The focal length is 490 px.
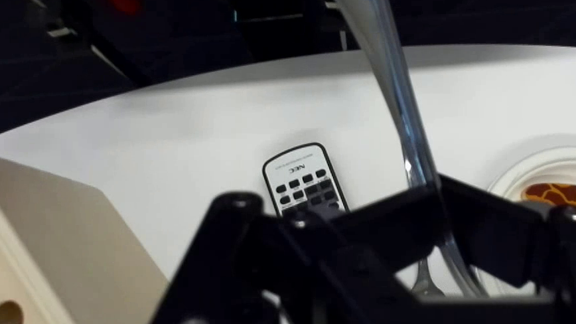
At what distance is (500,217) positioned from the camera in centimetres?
12.7

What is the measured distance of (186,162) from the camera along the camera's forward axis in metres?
0.399

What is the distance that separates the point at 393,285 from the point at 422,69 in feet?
1.072

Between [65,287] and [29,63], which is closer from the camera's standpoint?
[65,287]

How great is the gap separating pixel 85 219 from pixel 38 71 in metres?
1.152

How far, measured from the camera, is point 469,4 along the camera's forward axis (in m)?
1.145

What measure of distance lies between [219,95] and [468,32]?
0.912 m

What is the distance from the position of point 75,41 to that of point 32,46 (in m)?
1.144

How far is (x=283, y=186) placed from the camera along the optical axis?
1.179 ft

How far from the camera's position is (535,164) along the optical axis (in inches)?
13.46

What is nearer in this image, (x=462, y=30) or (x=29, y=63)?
(x=462, y=30)

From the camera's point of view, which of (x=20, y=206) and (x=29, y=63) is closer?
(x=20, y=206)

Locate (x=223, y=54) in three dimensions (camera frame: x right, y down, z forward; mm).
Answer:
(-154, -263, 1188)

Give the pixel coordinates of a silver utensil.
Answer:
[383,46]

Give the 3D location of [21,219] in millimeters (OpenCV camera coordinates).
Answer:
(-137, 29, 268)

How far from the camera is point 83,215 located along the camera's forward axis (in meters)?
0.330

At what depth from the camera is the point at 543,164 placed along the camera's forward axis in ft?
1.123

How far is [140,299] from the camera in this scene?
311 millimetres
